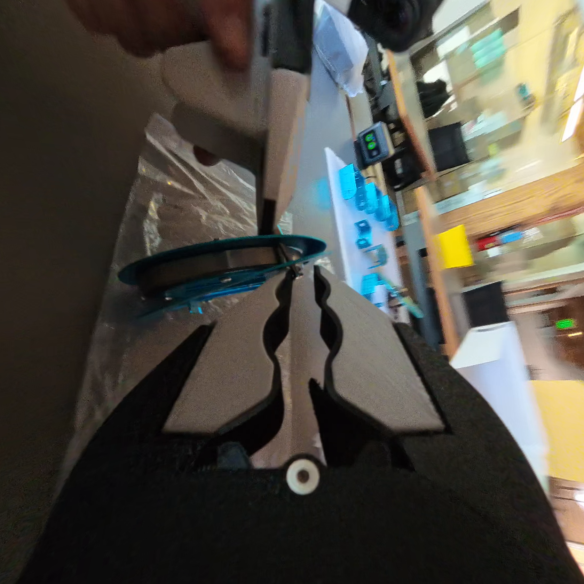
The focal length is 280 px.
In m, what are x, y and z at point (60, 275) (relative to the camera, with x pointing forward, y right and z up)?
(0.160, -0.126, 0.009)

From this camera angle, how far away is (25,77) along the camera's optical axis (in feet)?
0.564

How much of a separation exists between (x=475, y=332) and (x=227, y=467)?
779 millimetres

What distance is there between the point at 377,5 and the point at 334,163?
341mm

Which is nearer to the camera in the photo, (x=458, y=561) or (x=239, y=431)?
(x=458, y=561)

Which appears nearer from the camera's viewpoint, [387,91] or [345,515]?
[345,515]

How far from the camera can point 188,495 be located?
4.9cm

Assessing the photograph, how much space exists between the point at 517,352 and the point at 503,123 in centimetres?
451.6

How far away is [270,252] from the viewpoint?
134 mm

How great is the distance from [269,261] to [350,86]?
663mm

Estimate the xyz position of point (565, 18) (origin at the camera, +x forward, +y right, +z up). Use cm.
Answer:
(339.6, 343.0, 343.0)

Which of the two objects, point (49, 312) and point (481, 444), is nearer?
point (481, 444)

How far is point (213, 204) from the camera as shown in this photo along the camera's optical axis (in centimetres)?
25.9

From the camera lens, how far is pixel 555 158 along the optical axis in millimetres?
3453

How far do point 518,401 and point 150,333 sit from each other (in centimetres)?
87.4

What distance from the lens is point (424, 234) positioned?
130.0 centimetres

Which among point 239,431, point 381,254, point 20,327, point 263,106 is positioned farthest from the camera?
point 381,254

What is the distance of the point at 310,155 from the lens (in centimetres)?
44.2

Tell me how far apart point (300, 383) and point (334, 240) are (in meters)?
0.235

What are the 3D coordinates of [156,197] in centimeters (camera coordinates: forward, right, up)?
(21.7, -10.0, 7.1)

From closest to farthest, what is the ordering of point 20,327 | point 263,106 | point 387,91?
point 263,106
point 20,327
point 387,91

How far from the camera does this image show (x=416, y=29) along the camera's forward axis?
168mm

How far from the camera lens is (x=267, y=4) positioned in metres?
0.123
